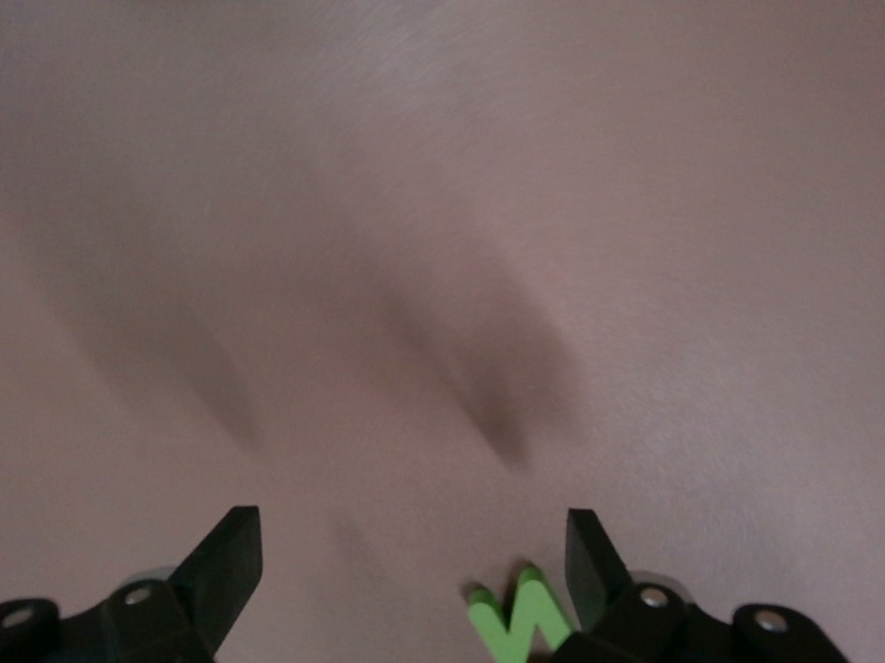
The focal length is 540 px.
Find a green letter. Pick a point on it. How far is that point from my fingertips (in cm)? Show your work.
Where the fingertips would meet: at (413, 539), depth ~ 16.4 cm
Green letter: at (535, 607), depth ~ 18.7 cm
Ahead = object depth - fingertip depth = 18.7 - 16.4 = 2.3 cm
Right of the fingertips ~ 4.1 cm
Down from the fingertips ~ 3.2 cm
Total distance = sqrt(ahead**2 + right**2 + down**2) = sqrt(2.3**2 + 4.1**2 + 3.2**2) = 5.7 cm
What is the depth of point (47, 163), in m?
0.177
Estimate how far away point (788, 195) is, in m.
0.160
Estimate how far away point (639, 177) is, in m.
0.163
